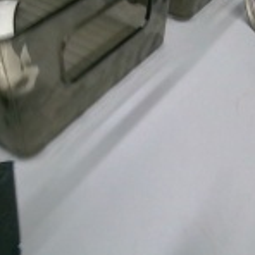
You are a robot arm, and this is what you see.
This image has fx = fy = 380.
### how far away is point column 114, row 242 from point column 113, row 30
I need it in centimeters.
17.8 centimeters

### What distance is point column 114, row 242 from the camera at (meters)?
0.179 meters

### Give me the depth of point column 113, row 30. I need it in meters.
0.299 meters

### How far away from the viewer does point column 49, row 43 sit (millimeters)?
174 millimeters

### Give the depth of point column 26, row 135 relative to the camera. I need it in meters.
0.197 meters

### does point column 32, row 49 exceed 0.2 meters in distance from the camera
no

